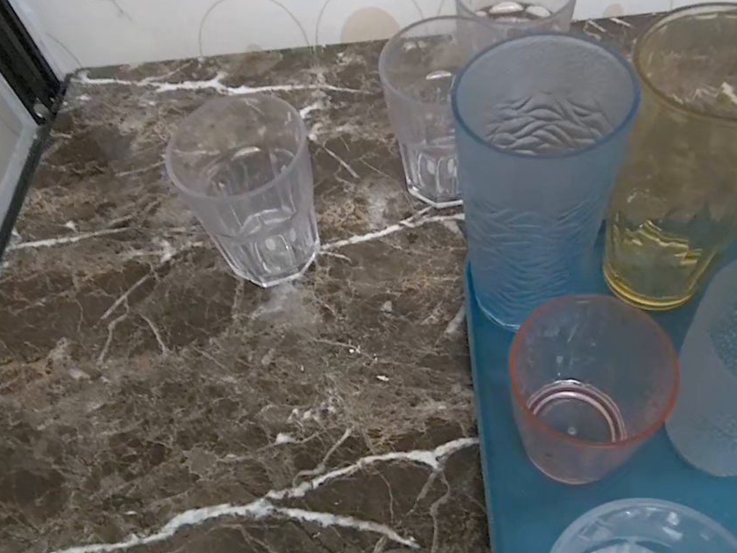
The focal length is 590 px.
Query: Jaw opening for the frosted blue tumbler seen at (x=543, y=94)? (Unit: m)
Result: about 0.07 m
